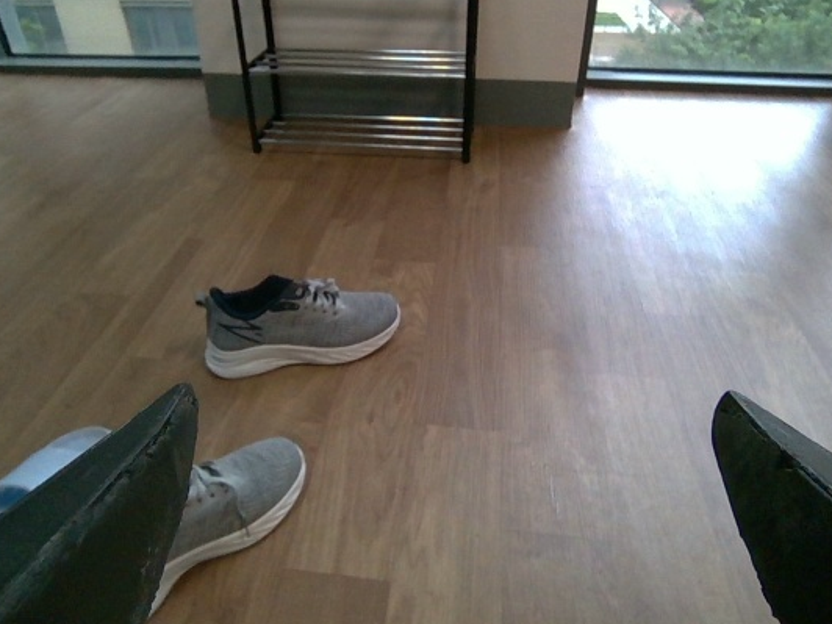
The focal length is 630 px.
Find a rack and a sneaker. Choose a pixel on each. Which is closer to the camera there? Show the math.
Rack: pixel (282, 119), depth ≈ 165.7 cm
Sneaker: pixel (277, 322), depth ≈ 80.6 cm
Compare the depths: 80.6 < 165.7
Closer to the camera: sneaker
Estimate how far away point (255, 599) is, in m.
0.585
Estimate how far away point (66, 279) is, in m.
1.050
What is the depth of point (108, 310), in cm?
97.0
